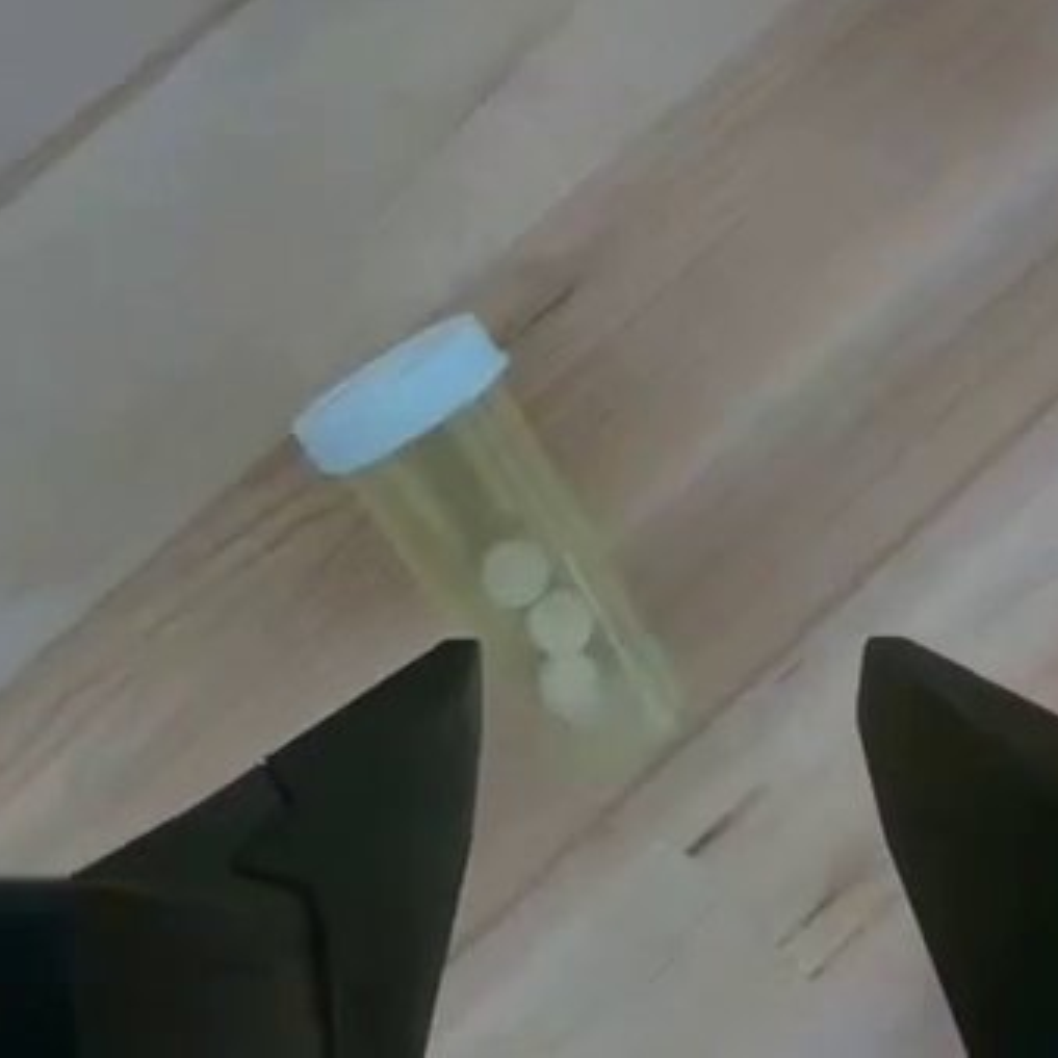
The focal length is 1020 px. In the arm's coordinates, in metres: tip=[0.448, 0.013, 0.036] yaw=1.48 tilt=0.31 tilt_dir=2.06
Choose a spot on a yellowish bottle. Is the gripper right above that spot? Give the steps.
Yellowish bottle: pixel (507, 572)
Spot straight below the gripper: (575, 573)
Error right in the image ≈ -0.010 m
Error up in the image ≈ 0.001 m
Image right, in the arm's axes = (cos(yaw), sin(yaw)) = (cos(1.48), sin(1.48)) = (0.091, 0.996)
Image up, in the arm's axes = (-sin(yaw), cos(yaw)) = (-0.996, 0.091)
Move = error right * image right + error up * image up = -0.010 * (0.091, 0.996) + 0.001 * (-0.996, 0.091) = (-0.002, -0.010) m
Goal = tip + move = (0.448, 0.013) + (-0.002, -0.010) = (0.446, 0.003) m
Distance to move = sqrt((-0.002)^2 + (-0.010)^2) = 0.010 m
Lined up (within 0.02 m)? 0.010 < 0.02, so yes
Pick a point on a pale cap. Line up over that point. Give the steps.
Pale cap: pixel (401, 394)
Spot straight below the gripper: (575, 573)
Error right in the image ≈ -0.027 m
Error up in the image ≈ 0.029 m
Image right, in the arm's axes = (cos(yaw), sin(yaw)) = (cos(1.48), sin(1.48)) = (0.091, 0.996)
Image up, in the arm's axes = (-sin(yaw), cos(yaw)) = (-0.996, 0.091)
Move = error right * image right + error up * image up = -0.027 * (0.091, 0.996) + 0.029 * (-0.996, 0.091) = (-0.031, -0.024) m
Goal = tip + move = (0.448, 0.013) + (-0.031, -0.024) = (0.417, -0.011) m
Distance to move = sqrt((-0.031)^2 + (-0.024)^2) = 0.039 m
Lined up already (within 0.02 m)? 0.039 >= 0.02, so no
